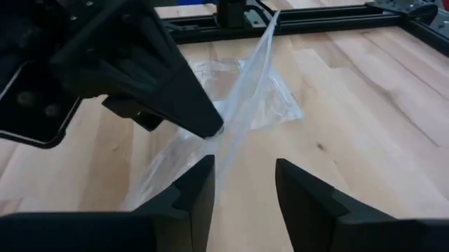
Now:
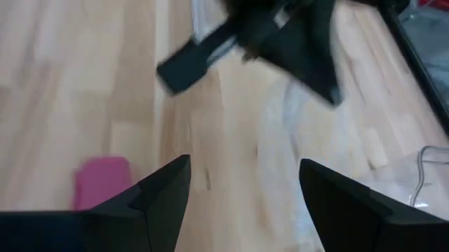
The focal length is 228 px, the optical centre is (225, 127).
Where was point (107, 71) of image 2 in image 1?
[70, 195]
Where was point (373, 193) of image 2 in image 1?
on the gripper
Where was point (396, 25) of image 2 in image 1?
[433, 35]
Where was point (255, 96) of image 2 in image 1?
[264, 180]
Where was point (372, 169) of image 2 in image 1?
out of view
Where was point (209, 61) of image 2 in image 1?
moved
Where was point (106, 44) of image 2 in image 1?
[75, 161]
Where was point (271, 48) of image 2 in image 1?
moved
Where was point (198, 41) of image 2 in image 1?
moved
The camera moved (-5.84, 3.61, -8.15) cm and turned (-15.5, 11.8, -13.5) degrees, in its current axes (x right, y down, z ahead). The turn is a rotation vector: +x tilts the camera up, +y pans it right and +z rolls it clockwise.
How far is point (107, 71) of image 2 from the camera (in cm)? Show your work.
Same point in image 1: (70, 195)
Lens distortion: small
With the camera's turn undone = (70, 195) rotated by (15.5, -11.8, 13.5) degrees = (-12, 89)
Parallax in x = -12 - 107 = -119 px
Pixels from centre = -12 - 225 = -237 px
Depth = (focal length · move right - pixels from centre · move ahead) / parallax = (228 · (-5.84) - (-237) · (-8.15)) / (-119) = (-1331.52 - 1931.55) / (-119) = -3263.07 / (-119) = 27.4 cm
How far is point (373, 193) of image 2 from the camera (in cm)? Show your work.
Same point in image 1: it moves with the camera, so can't triangulate
Depth by eye ≈ 7.2 cm
